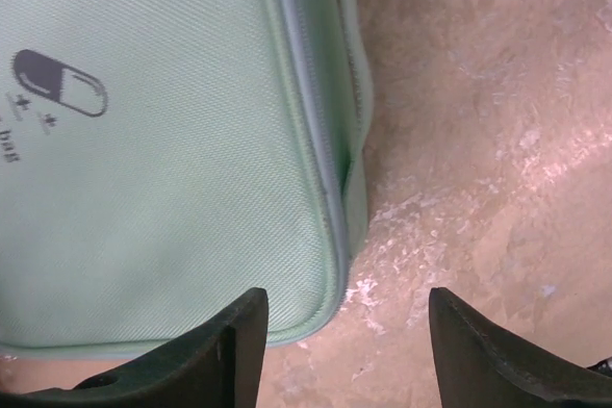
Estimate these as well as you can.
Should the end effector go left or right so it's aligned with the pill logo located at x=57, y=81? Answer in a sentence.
Compared with the jaws, the pill logo located at x=57, y=81 is off to the left.
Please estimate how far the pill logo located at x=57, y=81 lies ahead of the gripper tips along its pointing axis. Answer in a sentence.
The approach-axis offset between the TCP and the pill logo located at x=57, y=81 is 0.080 m.
